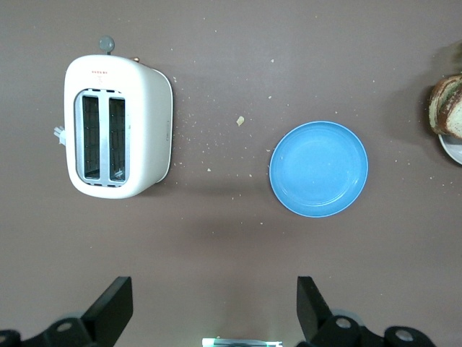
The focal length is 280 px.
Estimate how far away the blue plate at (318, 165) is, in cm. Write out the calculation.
Actual size ≈ 19.8 cm
Edge pixels: (283, 204), (353, 133)
Size in pixels = √((353 − 283)² + (204 − 133)²) = 100 px
Distance from the camera = focal length × actual size / size in pixels = 280 × 19.8 / 100 = 55.4 cm
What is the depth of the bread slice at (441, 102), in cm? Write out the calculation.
Actual size ≈ 9.4 cm
Edge pixels: (432, 129), (450, 77)
Size in pixels = √((450 − 432)² + (129 − 77)²) = 55 px
Distance from the camera = focal length × actual size / size in pixels = 280 × 9.4 / 55 = 47.9 cm
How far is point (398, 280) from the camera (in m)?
0.632
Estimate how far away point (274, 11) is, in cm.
52.5
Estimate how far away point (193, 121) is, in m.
0.574
